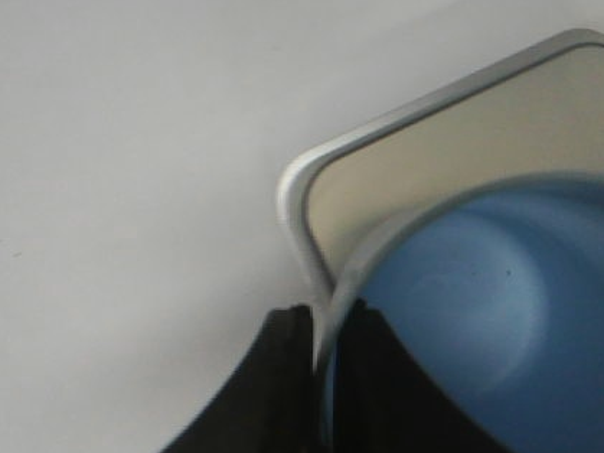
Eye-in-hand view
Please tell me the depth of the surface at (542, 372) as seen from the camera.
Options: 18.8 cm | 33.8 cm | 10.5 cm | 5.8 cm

18.8 cm

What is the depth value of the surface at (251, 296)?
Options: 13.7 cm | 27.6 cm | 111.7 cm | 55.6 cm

27.6 cm

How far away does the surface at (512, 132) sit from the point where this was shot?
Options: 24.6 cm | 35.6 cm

24.6 cm

